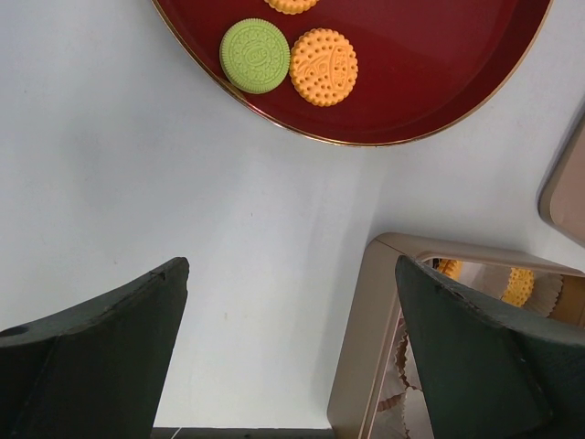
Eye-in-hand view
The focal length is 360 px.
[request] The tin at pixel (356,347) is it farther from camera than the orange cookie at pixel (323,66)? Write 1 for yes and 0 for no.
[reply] 1
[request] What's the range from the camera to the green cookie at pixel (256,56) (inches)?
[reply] Looks like 8.9 in.
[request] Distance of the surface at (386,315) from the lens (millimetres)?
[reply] Looks like 245 mm.
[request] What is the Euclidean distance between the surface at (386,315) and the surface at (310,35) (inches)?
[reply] That's roughly 7.6 in.
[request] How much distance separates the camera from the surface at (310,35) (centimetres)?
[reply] Roughly 22.8 cm from the viewpoint.
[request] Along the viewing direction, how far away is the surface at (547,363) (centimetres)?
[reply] I'd estimate 6.1 cm.
